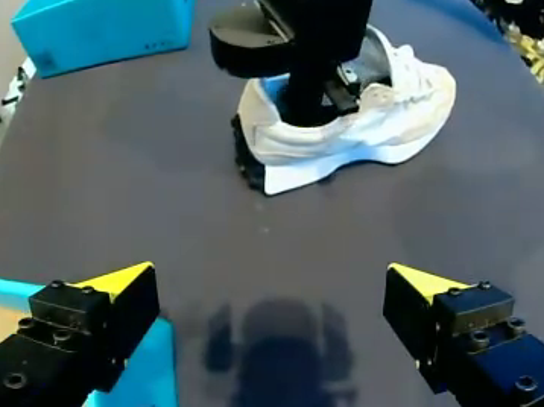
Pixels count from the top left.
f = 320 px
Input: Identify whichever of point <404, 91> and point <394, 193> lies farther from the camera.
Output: point <394, 193>
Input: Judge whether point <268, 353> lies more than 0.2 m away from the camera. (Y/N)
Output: Y
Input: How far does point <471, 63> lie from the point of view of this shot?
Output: 0.438 m
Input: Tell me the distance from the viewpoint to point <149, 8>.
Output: 0.385 m
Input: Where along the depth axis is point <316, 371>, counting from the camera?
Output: 0.268 m
